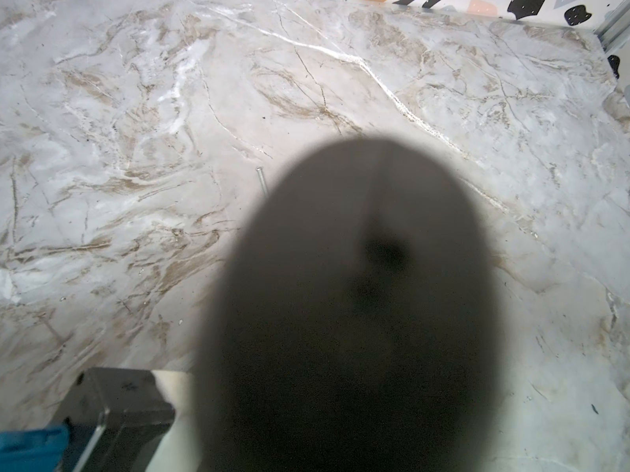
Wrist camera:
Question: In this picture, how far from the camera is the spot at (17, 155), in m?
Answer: Roughly 0.279 meters

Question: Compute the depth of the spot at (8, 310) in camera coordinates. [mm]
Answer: Roughly 235 millimeters

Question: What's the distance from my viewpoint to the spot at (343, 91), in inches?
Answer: Roughly 13.6 inches

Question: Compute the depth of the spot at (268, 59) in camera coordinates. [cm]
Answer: Roughly 35.1 centimeters

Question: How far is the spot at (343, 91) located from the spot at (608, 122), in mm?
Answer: Roughly 389 millimeters

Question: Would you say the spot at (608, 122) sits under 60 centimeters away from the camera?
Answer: Yes

